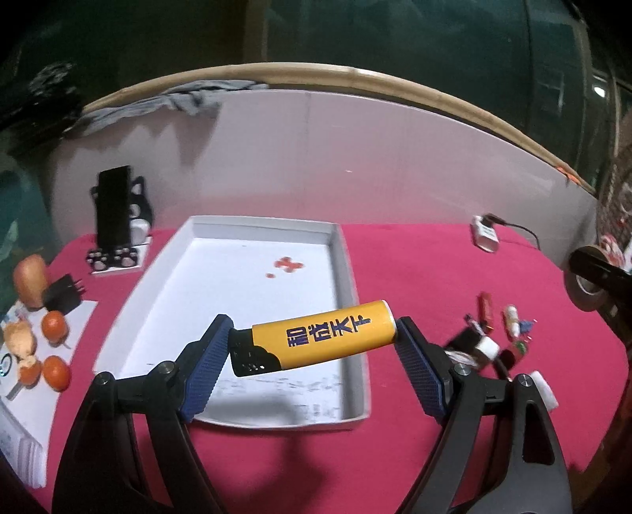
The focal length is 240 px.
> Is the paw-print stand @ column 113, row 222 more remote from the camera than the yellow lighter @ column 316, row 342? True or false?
true
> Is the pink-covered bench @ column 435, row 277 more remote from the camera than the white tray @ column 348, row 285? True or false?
true
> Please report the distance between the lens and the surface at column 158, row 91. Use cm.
27.8 cm
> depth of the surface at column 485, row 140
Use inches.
16.2 in
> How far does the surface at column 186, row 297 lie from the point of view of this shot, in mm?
280 mm
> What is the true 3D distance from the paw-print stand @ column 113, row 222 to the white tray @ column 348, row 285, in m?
0.368 m
